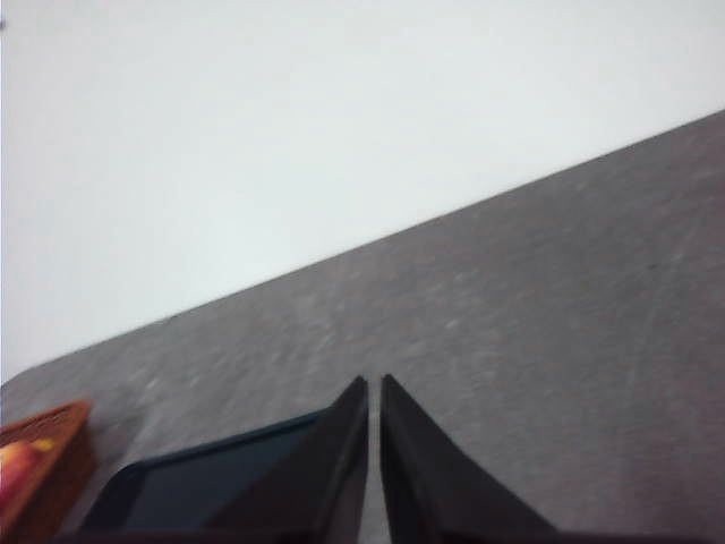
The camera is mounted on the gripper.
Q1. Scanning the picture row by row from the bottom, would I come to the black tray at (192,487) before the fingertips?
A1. Yes.

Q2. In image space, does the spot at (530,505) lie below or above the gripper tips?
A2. In the picture, the spot at (530,505) is below the gripper tips.

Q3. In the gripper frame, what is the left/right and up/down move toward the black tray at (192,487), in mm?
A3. Move the gripper 160 millimeters to the left and 274 millimeters down.

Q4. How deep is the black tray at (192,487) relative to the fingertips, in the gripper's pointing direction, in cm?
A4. 25.2 centimeters.

